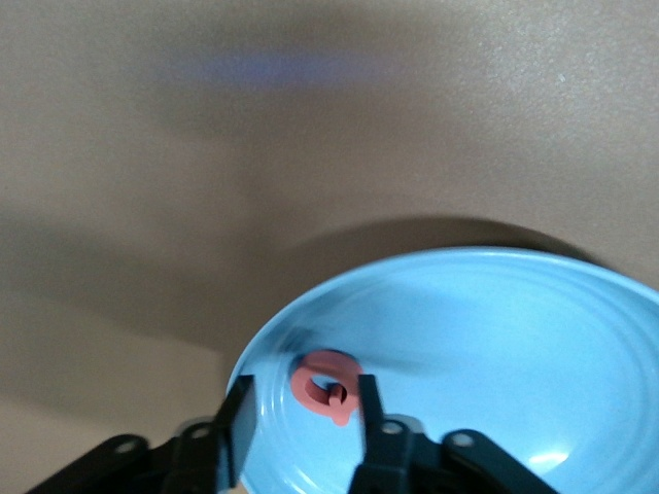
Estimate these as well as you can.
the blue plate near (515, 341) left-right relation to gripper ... right
